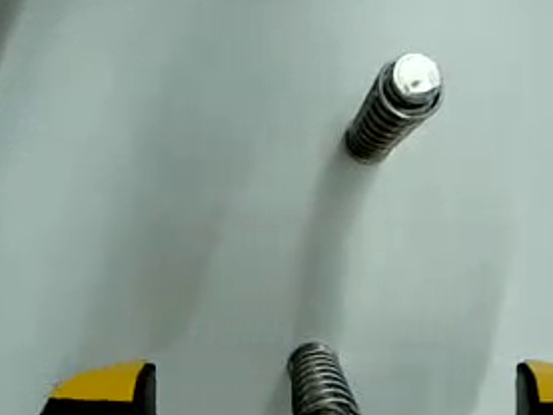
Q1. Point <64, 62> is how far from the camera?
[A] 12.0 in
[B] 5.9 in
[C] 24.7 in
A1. B

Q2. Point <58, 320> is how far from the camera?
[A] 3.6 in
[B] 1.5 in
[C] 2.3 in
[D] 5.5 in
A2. D

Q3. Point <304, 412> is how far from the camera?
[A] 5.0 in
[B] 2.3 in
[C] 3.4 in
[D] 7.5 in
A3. C

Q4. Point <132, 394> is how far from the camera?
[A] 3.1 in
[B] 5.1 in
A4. A

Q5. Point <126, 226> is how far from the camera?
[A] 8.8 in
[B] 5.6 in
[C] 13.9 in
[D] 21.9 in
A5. B

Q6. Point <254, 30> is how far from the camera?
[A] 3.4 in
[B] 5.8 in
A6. B

